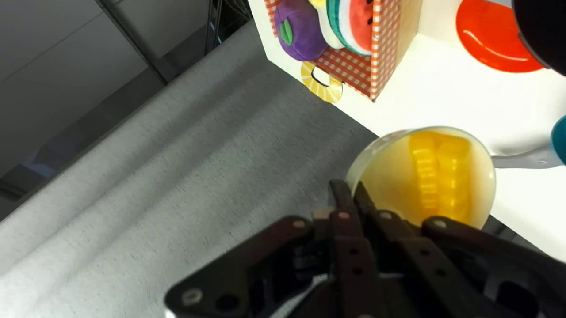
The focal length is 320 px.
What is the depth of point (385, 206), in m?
0.19
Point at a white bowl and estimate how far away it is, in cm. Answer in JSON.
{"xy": [387, 177], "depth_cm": 18.5}
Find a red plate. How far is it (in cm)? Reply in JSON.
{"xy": [490, 42], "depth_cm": 31.7}
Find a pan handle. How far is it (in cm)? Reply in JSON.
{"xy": [522, 161], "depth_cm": 38.3}
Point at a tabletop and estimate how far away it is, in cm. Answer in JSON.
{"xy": [442, 96], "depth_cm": 44.1}
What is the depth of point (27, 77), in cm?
208.7
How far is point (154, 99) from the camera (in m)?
1.53
